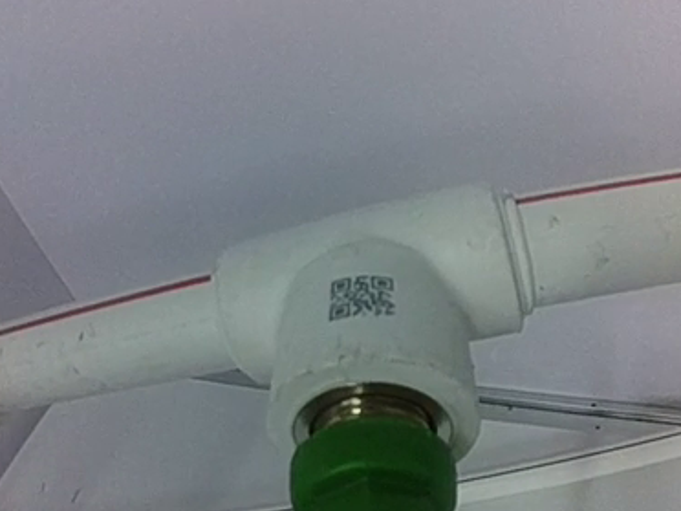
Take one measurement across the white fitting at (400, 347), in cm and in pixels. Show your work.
True span ≈ 3.6 cm
Opposite edges: (278, 342), (468, 350)
Apparent span = √((468 - 278)² + (350 - 342)²) = 190 px
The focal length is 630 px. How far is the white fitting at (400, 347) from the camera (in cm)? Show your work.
Depth = focal length · true span / apparent span = 630 · 3.6 / 190 = 11.9 cm
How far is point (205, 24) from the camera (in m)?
0.435
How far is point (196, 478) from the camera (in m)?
0.625
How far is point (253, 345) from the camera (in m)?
0.132
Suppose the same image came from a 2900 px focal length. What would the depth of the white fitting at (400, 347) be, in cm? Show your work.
Depth = focal length · true span / apparent span = 2900 · 3.6 / 190 = 54.9 cm
